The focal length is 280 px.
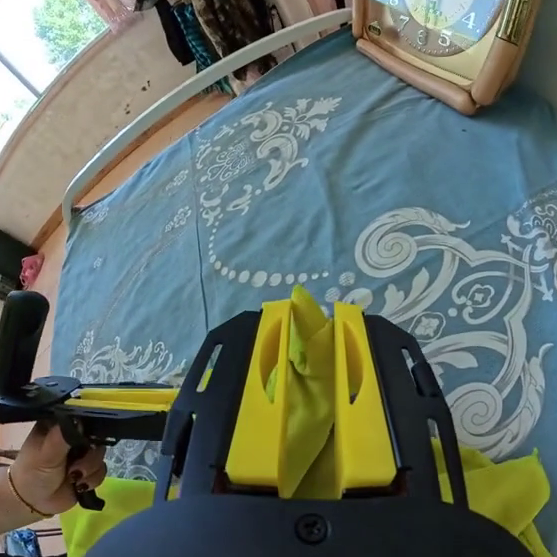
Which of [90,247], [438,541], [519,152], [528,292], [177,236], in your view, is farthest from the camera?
[90,247]

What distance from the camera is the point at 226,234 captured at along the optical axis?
470 mm

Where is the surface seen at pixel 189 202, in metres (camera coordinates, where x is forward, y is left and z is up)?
(0.567, 0.187, 0.160)

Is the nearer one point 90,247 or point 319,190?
point 319,190

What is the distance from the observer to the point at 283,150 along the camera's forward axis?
514mm

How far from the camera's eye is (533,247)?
0.792 feet

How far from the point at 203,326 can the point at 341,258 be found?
0.726 ft

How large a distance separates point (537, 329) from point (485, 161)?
252mm

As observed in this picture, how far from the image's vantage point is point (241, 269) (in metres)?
0.420

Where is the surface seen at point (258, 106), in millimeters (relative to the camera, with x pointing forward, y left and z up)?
(646, 59, 436)

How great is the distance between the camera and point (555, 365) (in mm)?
183

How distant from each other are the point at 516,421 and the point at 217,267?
44.5cm

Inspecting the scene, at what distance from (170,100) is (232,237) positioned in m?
0.492

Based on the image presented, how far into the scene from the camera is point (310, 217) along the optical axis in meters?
0.408

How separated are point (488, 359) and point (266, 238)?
0.337m

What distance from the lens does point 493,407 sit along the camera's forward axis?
20.1cm

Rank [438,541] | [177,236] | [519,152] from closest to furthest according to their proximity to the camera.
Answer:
[438,541]
[519,152]
[177,236]

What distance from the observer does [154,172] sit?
72.1cm

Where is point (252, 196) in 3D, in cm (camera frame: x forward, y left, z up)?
(48.7, 4.7, 14.5)

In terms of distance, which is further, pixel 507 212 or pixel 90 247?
pixel 90 247

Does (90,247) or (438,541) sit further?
(90,247)

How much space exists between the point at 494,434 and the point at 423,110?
0.511 metres

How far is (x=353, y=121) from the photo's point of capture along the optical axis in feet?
1.542
